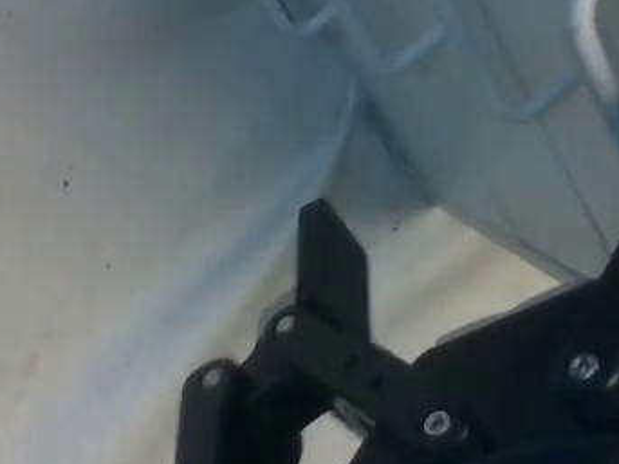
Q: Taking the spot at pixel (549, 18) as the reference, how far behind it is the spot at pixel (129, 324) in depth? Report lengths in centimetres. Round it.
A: 22 centimetres.
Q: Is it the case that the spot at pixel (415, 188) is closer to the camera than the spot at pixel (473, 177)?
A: No.
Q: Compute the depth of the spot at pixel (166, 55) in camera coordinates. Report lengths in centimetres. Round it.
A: 49 centimetres.
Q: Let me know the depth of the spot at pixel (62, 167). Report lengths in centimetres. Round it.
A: 48 centimetres.
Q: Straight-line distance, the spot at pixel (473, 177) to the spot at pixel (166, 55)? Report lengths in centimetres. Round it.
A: 14 centimetres.
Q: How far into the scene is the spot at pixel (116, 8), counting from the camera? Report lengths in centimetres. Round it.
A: 47 centimetres.
